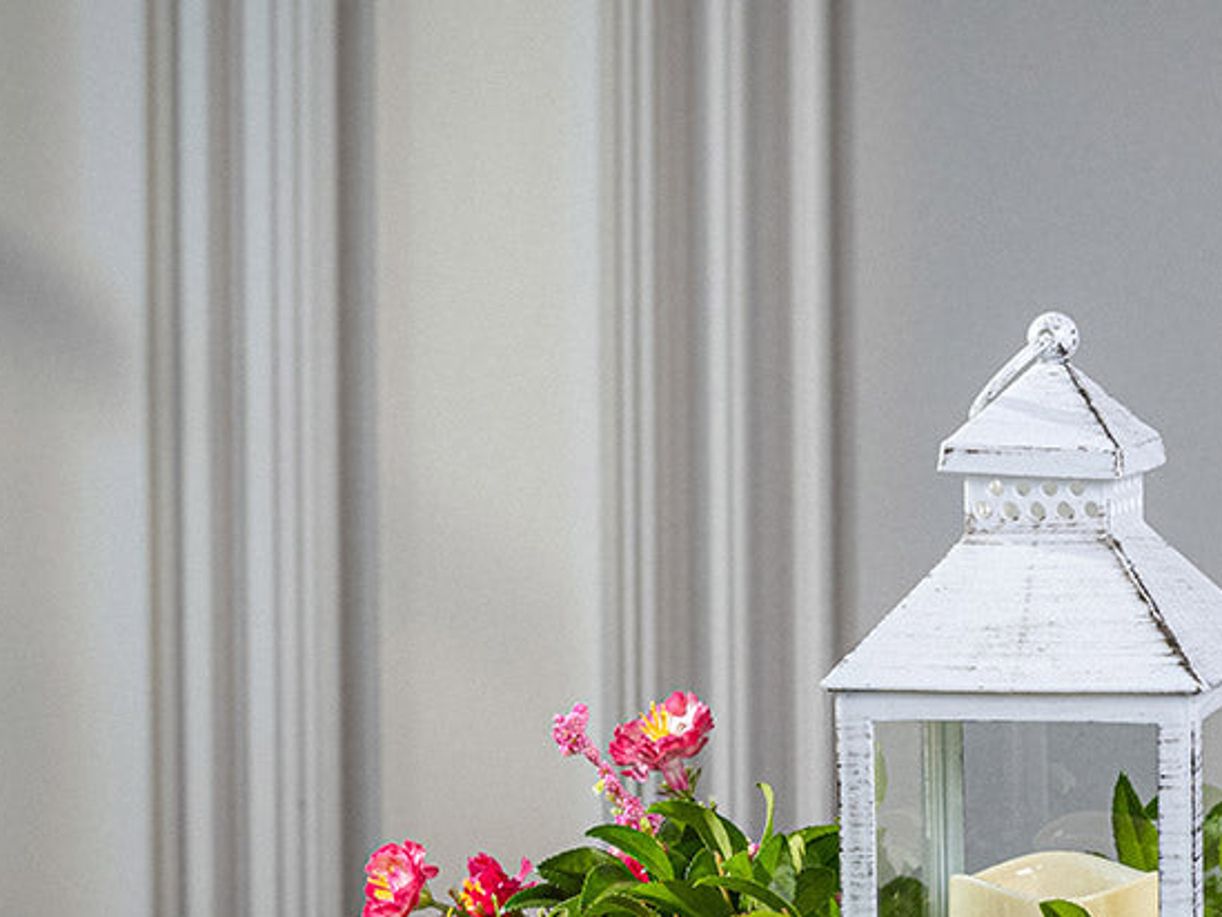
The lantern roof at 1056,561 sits 1.2 meters from the camera.
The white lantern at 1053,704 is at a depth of 1.2 meters.
